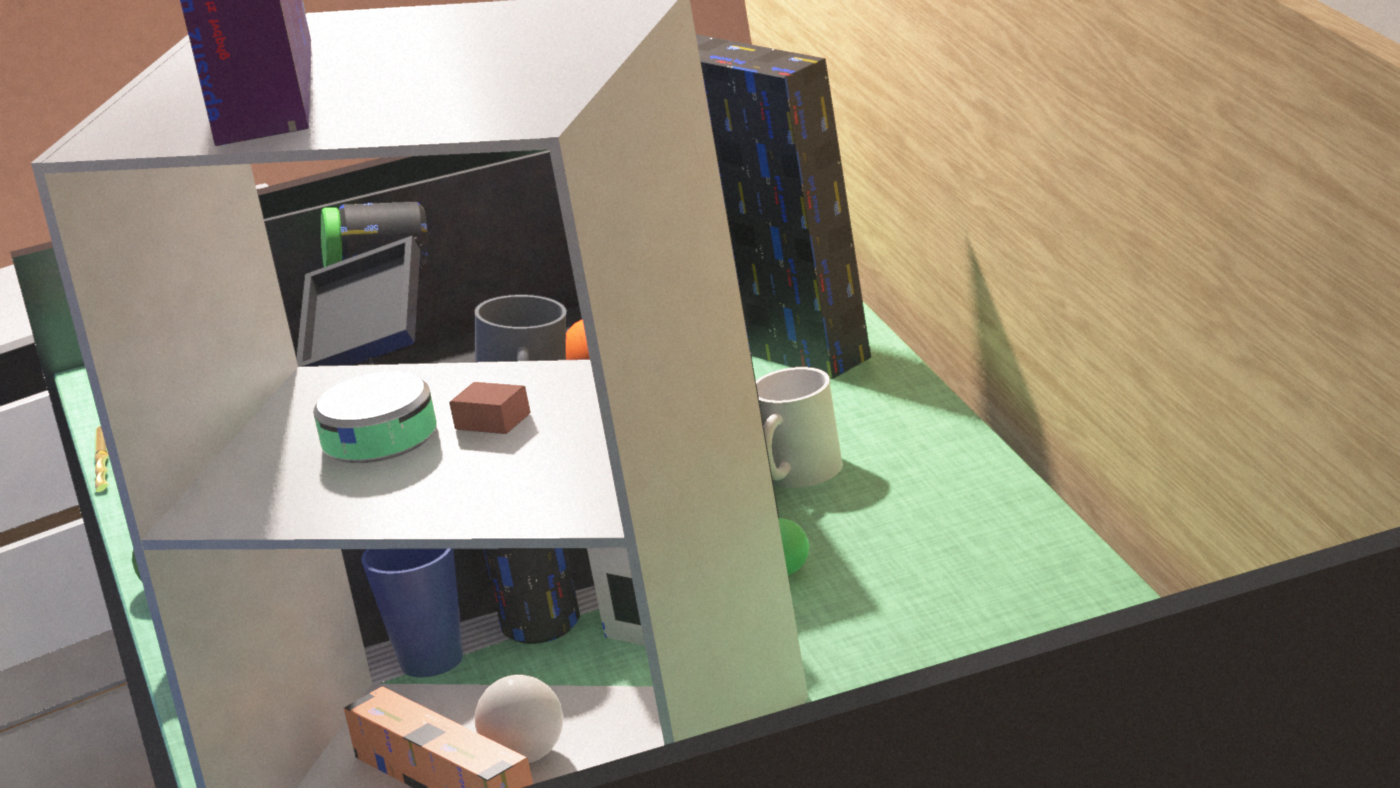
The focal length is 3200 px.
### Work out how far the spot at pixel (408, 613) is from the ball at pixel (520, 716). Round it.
My estimate is 0.2 meters.

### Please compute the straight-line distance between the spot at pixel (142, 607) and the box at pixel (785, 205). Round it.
Just about 0.7 meters.

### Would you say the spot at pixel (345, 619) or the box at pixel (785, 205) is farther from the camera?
The farther one is the box at pixel (785, 205).

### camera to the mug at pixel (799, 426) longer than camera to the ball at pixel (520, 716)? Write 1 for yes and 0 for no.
1

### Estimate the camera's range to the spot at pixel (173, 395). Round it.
The camera is 2.3 meters from the spot at pixel (173, 395).

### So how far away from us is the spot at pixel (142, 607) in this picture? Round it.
2.8 meters or so.

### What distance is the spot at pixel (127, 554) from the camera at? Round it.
That's 2.9 meters.

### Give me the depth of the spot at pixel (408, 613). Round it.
About 2.5 meters from the camera.

